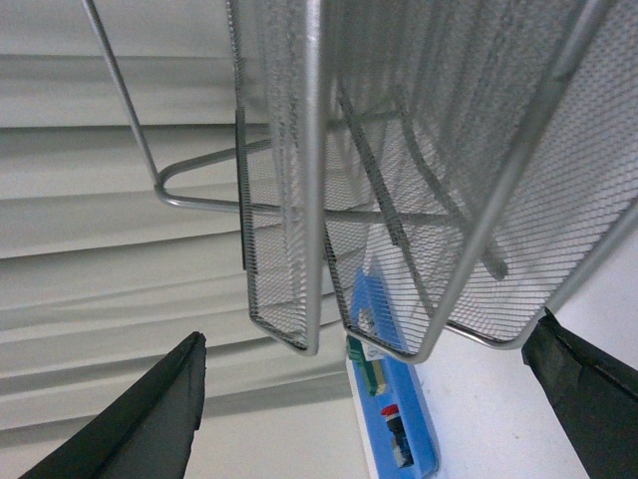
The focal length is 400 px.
The camera sees pixel 45,325 at a depth of 63.3cm.
Comparing pixel 174,398 and pixel 350,366, the smaller distance from the camera belongs to pixel 174,398.
Between pixel 137,60 and pixel 347,400, the one closer to the camera is pixel 137,60.
